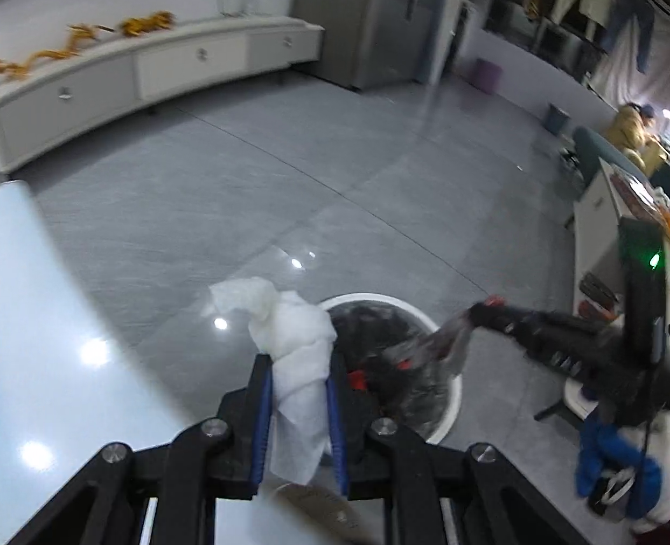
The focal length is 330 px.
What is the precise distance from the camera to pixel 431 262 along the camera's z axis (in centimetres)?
95.5

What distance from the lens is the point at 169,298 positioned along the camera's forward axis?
0.693 metres

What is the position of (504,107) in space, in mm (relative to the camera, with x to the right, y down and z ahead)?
(1787, -1683, 2783)

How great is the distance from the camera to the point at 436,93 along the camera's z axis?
2.284m

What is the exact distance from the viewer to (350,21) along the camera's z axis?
59.21 inches

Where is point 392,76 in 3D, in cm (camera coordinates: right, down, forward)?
(43.3, -136.2, 201.0)

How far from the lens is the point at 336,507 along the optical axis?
44.8 cm

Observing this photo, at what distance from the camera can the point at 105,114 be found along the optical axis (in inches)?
37.11

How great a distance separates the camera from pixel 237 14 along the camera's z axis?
4.492 ft

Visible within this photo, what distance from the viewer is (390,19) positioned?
5.042 feet

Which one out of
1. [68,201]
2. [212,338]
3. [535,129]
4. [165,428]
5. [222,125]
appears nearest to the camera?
[165,428]

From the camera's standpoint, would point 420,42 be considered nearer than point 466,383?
No

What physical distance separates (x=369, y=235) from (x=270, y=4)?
1657 millimetres

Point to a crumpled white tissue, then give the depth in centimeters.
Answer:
(293,340), 11.8 centimeters

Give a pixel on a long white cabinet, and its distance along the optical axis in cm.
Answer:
(175, 66), 107.0 cm

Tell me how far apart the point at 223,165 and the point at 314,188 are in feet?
1.076

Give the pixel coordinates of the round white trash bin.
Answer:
[444,427]

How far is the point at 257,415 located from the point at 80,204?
110.7 cm

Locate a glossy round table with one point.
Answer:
(8, 319)

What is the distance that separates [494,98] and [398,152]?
250.1 cm

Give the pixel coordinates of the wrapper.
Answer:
(439, 343)

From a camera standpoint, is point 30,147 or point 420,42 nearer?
point 30,147
